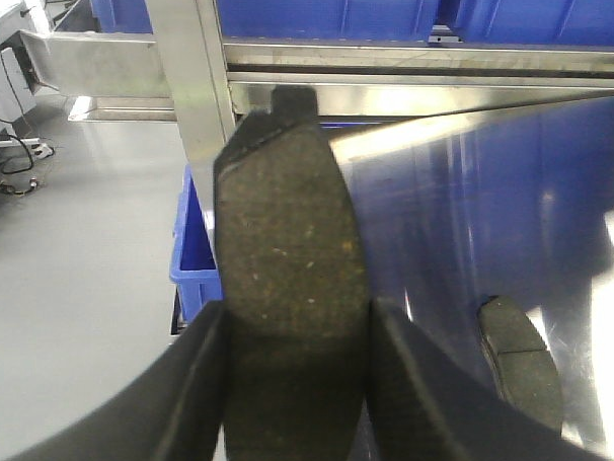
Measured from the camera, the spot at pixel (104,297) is 151.2 cm away.
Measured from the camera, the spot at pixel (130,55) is 54.4 cm away.
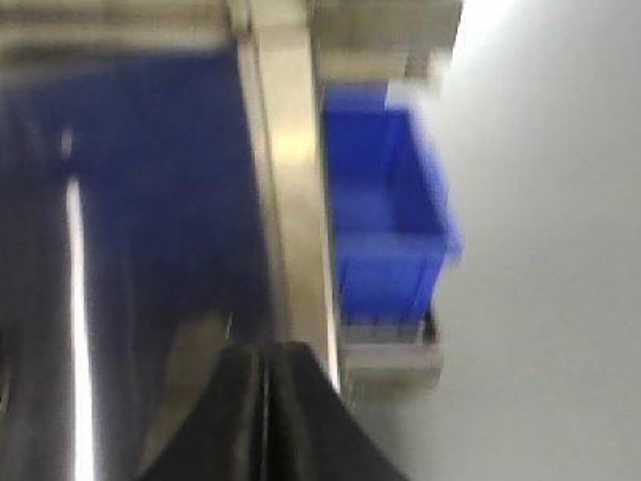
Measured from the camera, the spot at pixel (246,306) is 40.5 cm away.
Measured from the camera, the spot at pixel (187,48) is 61.0 cm away.
